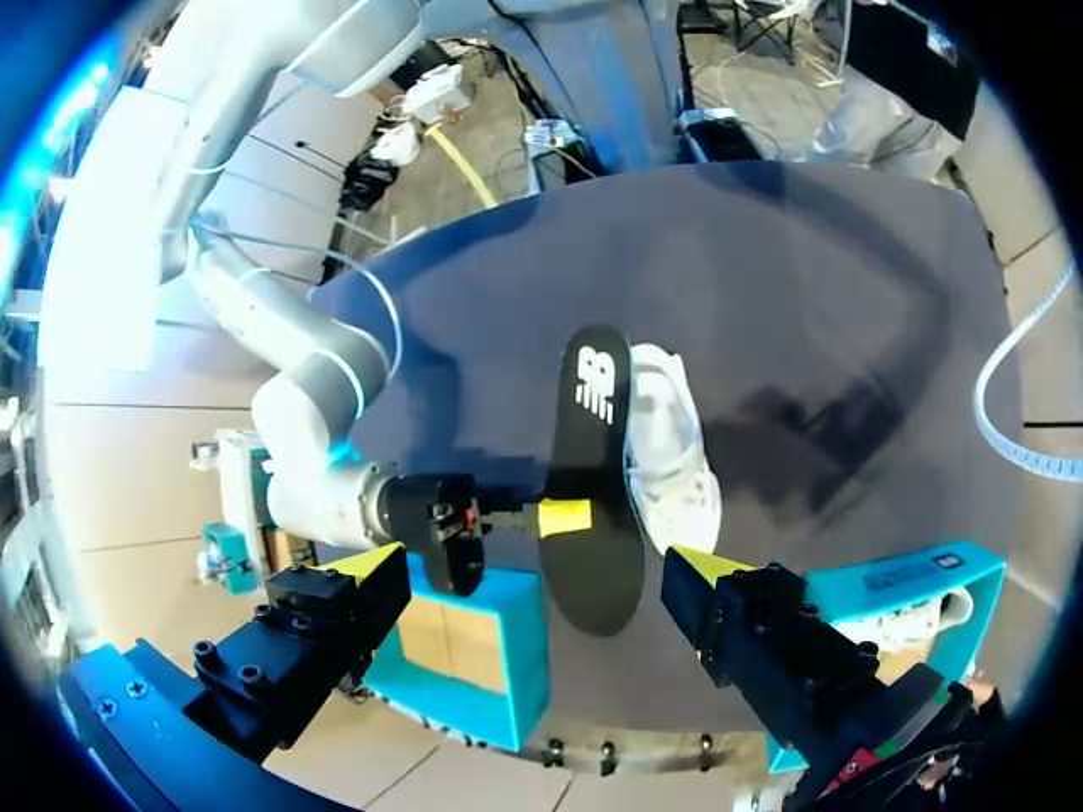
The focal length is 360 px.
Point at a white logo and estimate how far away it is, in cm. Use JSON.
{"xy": [596, 367], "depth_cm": 27.5}
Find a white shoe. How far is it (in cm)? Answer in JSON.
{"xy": [674, 491], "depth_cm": 35.3}
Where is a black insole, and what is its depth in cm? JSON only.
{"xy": [596, 565], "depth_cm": 26.8}
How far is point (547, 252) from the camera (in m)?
0.540
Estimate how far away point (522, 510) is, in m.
0.292
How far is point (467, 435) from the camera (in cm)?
59.0
